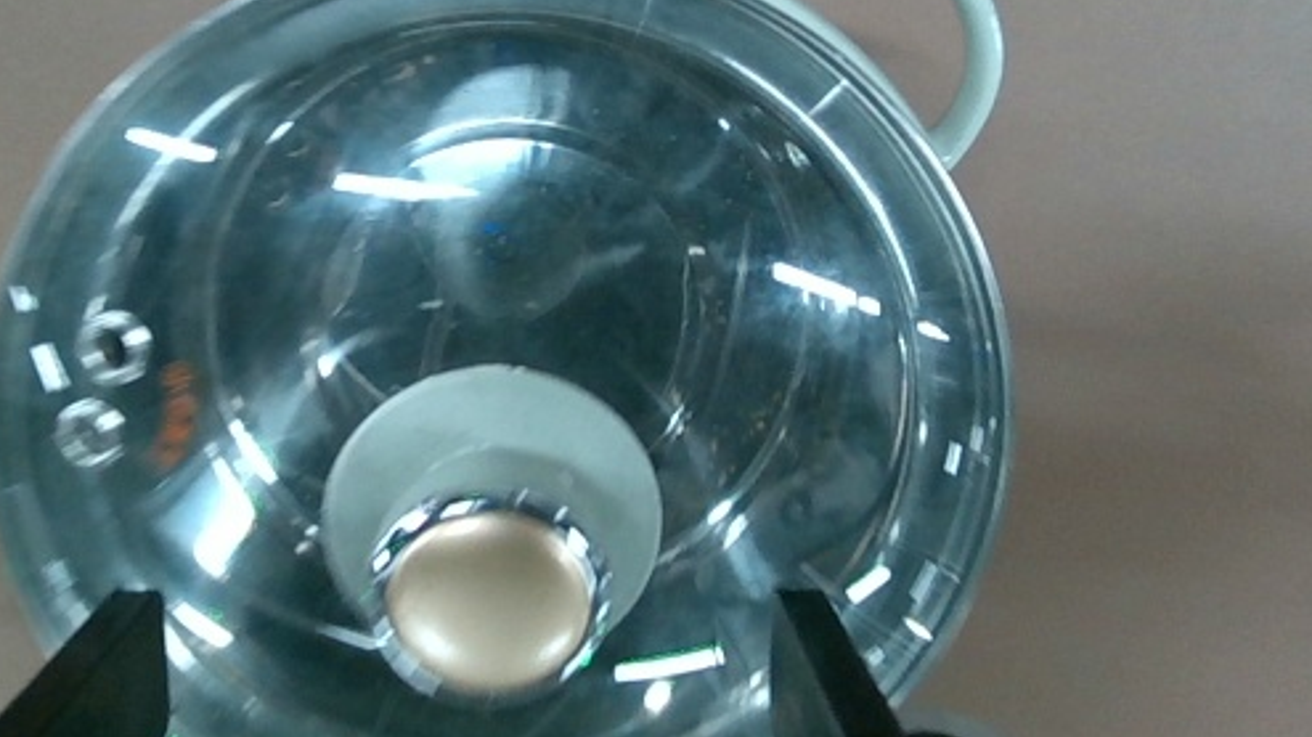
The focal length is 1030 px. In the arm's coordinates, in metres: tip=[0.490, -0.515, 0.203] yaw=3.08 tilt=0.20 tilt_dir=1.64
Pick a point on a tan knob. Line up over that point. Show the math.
Tan knob: pixel (489, 597)
Going straight down, the gripper lands at: (473, 564)
Offset right in the image ≈ 0.002 m
Offset up in the image ≈ -0.007 m
Image right, in the arm's axes = (cos(yaw), sin(yaw)) = (cos(3.08), sin(3.08)) = (-0.998, 0.062)
Image up, in the arm's axes = (-sin(yaw), cos(yaw)) = (-0.062, -0.998)
Move = offset right × image right + offset up × image up = 0.002 × (-0.998, 0.062) + (-0.007) × (-0.062, -0.998) = (-0.002, 0.007) m
Goal = tip + move = (0.490, -0.515) + (-0.002, 0.007) = (0.488, -0.508) m
Distance to move = √((-0.002)² + 0.007²) = 0.007 m
Lined up before moving (within 0.02 m)? 0.007 < 0.02, so yes
